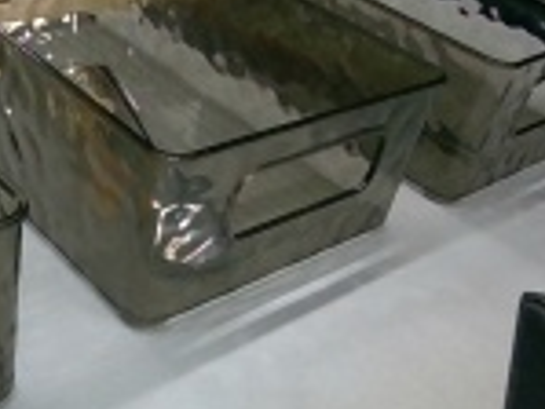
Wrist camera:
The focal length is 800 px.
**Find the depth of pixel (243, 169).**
The camera is separated from pixel (243, 169) by 276 millimetres.

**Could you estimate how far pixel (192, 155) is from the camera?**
In this image, the depth of pixel (192, 155) is roughly 254 millimetres.

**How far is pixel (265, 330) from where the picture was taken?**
Along the camera's viewing axis, pixel (265, 330) is 307 millimetres out.

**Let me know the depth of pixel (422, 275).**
The distance between the camera and pixel (422, 275) comes out to 360 millimetres.

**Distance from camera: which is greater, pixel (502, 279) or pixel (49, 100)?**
Between pixel (49, 100) and pixel (502, 279), the one that lies farther from the camera is pixel (502, 279).

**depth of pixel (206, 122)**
Along the camera's viewing axis, pixel (206, 122) is 430 millimetres out.

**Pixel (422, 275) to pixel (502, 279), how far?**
The Euclidean distance from pixel (422, 275) to pixel (502, 279) measures 39 millimetres.

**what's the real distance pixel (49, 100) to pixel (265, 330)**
In the real scene, pixel (49, 100) and pixel (265, 330) are separated by 119 millimetres, point to point.

